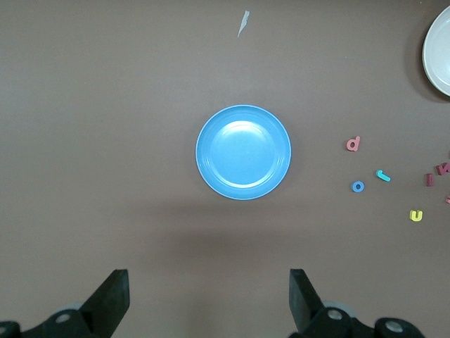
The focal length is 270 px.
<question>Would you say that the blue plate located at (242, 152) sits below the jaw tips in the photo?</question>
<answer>No.</answer>
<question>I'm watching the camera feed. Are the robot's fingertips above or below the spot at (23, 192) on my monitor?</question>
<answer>In the photo, the robot's fingertips are below the spot at (23, 192).</answer>
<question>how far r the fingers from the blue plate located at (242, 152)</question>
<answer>17.1 inches, roughly.</answer>
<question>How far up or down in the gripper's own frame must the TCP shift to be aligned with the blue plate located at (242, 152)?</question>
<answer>You'd move 2.6 inches up.</answer>
